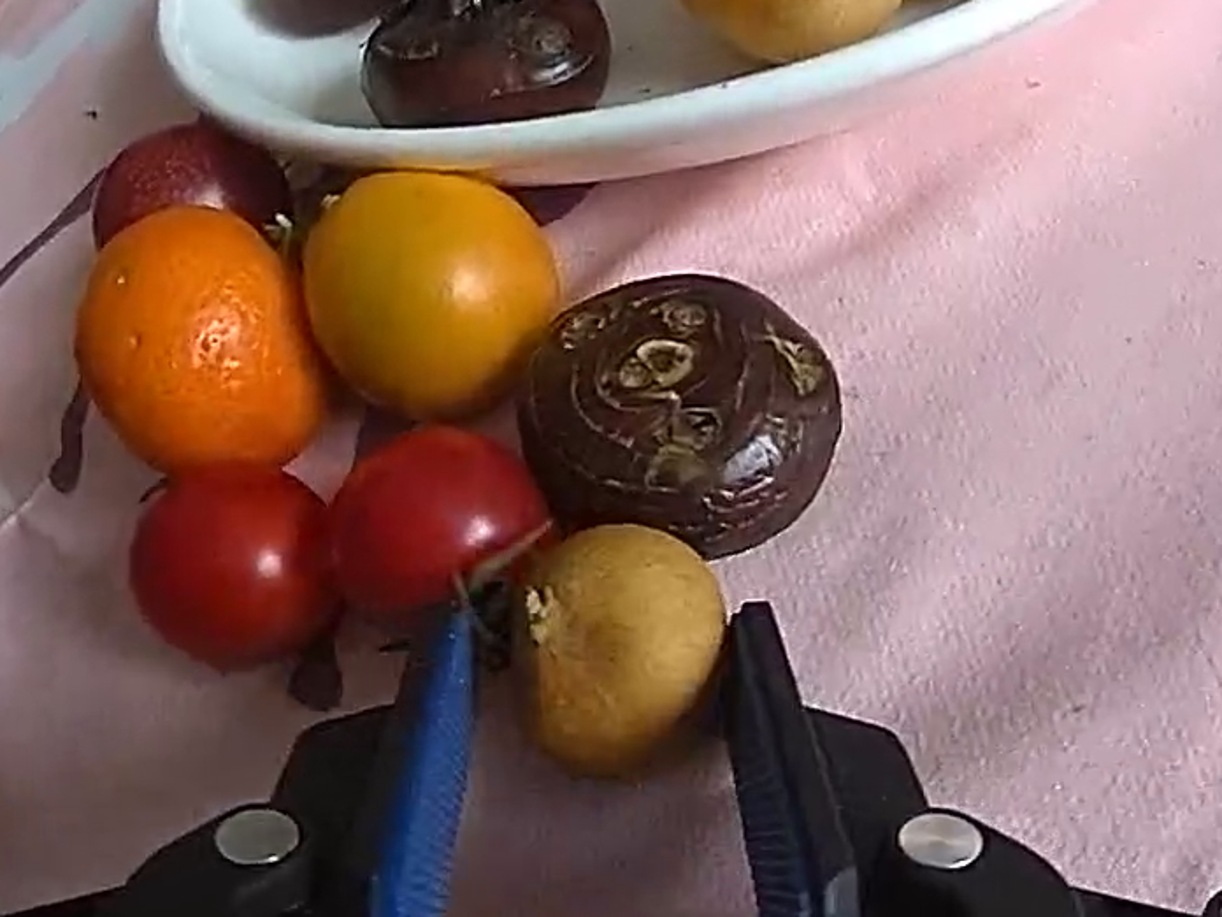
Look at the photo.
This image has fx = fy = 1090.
(1) Please work out how wide the brownish fruit is. I need it in inches.
Solution: Approximately 0.9 in.
(2) camera to the brownish fruit distance pls
I need it in inches.
Solution: Approximately 4.4 in.
